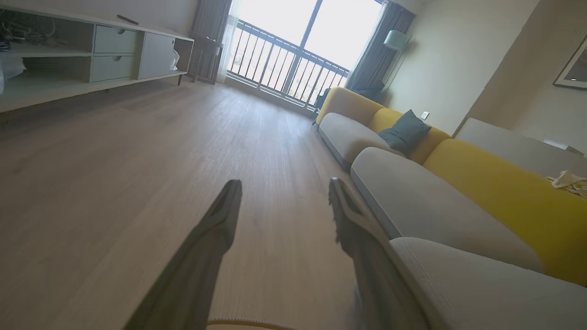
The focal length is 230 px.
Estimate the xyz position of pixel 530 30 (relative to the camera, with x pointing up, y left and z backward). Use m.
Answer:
(0.993, -1.847, -1.612)

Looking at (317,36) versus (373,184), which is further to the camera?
(317,36)

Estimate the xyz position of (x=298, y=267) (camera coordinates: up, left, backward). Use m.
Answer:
(-0.409, -0.023, -0.837)

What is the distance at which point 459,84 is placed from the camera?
1.974 m

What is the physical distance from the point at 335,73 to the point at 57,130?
324.2 cm

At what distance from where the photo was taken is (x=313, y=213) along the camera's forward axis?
1196mm

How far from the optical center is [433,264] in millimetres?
550

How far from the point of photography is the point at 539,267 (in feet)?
2.792

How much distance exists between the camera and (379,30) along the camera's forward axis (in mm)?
2970

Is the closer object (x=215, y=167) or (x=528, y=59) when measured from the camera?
(x=215, y=167)

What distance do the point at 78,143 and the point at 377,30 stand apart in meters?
3.321

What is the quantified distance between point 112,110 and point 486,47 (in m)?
2.848

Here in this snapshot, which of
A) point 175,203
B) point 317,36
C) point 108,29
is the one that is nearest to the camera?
point 175,203

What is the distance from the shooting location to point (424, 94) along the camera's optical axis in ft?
7.663

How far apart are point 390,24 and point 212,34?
2378 mm

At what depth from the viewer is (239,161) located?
137.7 cm

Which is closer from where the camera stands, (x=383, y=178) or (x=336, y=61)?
(x=383, y=178)

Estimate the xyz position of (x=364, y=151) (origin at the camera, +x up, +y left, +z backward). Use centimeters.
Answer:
(5.0, -54.0, -168.7)

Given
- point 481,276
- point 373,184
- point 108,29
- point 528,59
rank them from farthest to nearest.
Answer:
point 528,59 → point 373,184 → point 108,29 → point 481,276

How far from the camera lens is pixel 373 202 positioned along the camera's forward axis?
1387 mm

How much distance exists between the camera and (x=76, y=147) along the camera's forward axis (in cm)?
92.9

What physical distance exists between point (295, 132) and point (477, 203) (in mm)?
1649

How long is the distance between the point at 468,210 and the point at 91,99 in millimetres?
2180
